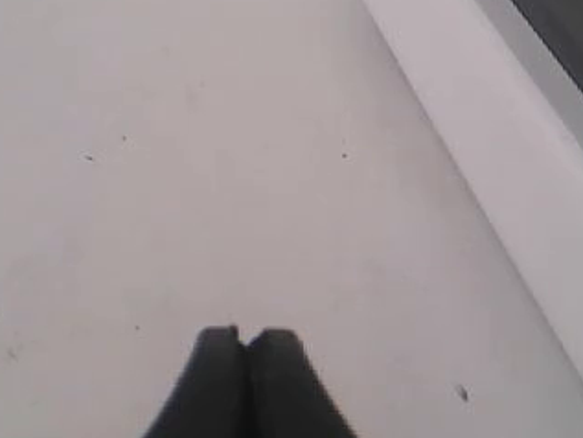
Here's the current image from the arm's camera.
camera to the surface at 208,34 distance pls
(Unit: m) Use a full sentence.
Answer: From the viewpoint of this photo, the surface at 208,34 is 0.371 m away.
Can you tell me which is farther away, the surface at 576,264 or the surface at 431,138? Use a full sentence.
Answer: In this photo, of the surface at 576,264 and the surface at 431,138, the more distant one is the surface at 431,138.
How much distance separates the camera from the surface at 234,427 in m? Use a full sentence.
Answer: The camera depth at the surface at 234,427 is 0.091 m.
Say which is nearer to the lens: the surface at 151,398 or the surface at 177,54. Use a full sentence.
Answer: Between the surface at 151,398 and the surface at 177,54, the one closer to the camera is the surface at 151,398.
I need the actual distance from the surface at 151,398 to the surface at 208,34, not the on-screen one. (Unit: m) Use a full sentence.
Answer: In the real scene, the surface at 151,398 and the surface at 208,34 are separated by 0.171 m, point to point.
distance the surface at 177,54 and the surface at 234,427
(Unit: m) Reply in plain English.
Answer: Straight-line distance, the surface at 177,54 to the surface at 234,427: 0.287 m.
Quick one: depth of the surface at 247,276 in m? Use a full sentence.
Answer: The camera depth at the surface at 247,276 is 0.290 m.
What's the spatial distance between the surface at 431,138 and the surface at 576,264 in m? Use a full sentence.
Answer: Measured in 3D, the distance from the surface at 431,138 to the surface at 576,264 is 0.100 m.
